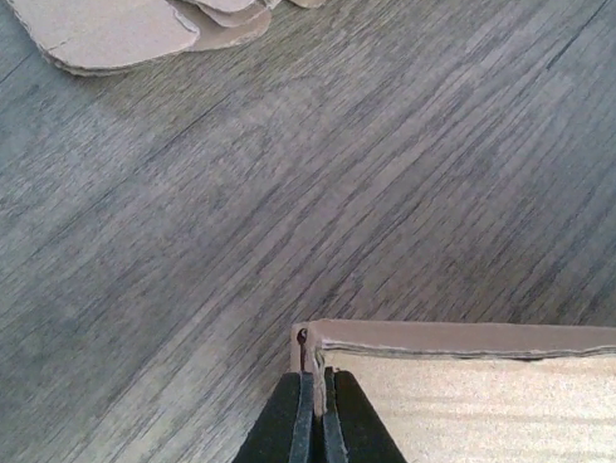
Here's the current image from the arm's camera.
The depth of the surface at 600,74 is 23.7 cm.
Of the surface at 465,369 and the surface at 513,227, the camera is closer to the surface at 465,369.
The surface at 336,292 is at a depth of 21.2 cm.
The camera sees the surface at 284,330 at a depth of 20.8 cm.
